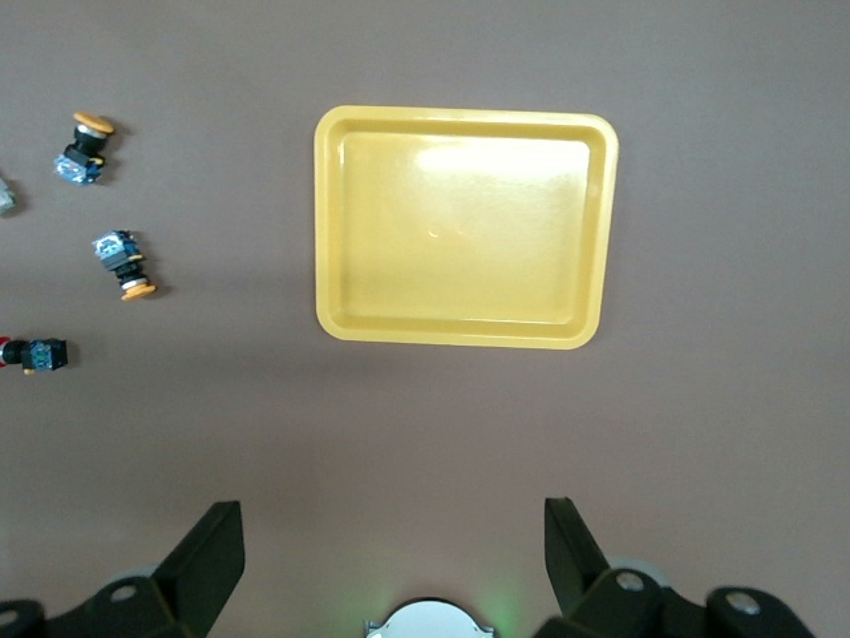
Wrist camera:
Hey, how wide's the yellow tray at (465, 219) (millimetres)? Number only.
328
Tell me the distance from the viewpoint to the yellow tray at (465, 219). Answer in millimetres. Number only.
606
